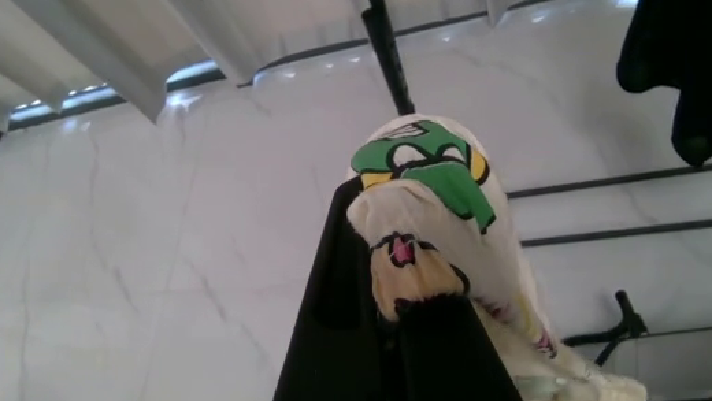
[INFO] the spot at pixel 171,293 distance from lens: 1.4 m.
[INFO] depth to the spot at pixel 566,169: 1.2 m.
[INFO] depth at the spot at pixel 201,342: 1.3 m.
